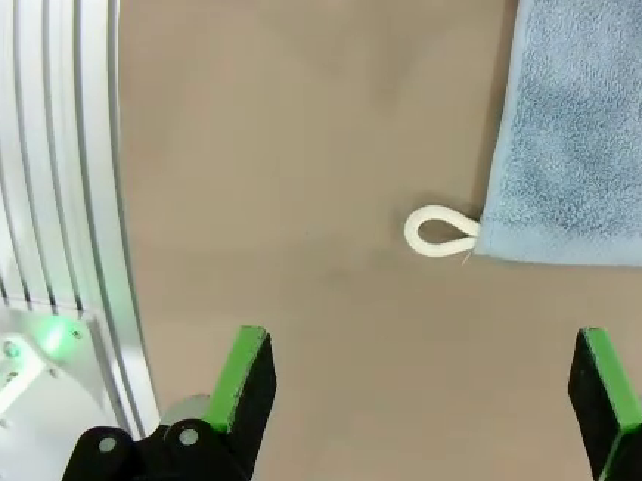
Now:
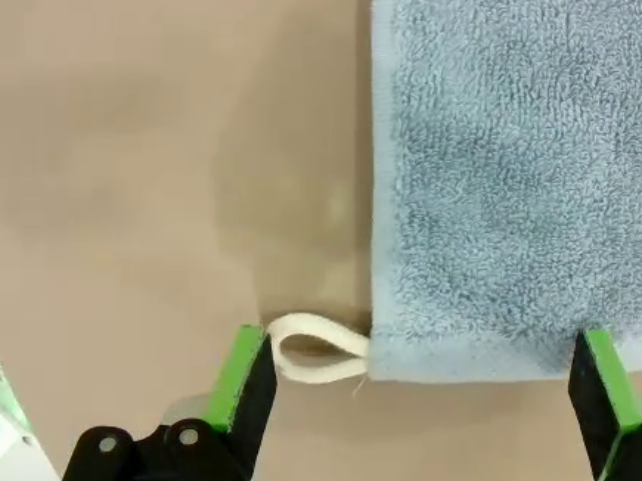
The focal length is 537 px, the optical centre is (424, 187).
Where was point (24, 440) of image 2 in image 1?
[50, 372]
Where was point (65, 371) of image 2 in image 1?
[214, 254]
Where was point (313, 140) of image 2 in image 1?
[469, 86]
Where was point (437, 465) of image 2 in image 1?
[502, 333]
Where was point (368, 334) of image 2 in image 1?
[478, 219]
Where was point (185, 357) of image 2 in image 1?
[336, 237]
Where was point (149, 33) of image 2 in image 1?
[369, 1]
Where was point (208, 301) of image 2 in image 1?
[370, 191]
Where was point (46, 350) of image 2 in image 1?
[200, 236]
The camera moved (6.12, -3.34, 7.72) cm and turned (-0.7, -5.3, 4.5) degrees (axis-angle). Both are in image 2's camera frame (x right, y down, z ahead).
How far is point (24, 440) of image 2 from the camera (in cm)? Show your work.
In image 1: (50, 372)
Lens distortion: too large to triangulate
Estimated depth ≈ 32.6 cm
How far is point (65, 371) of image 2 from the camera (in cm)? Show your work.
In image 1: (214, 254)
Lens distortion: too large to triangulate
Estimated depth ≈ 15.6 cm
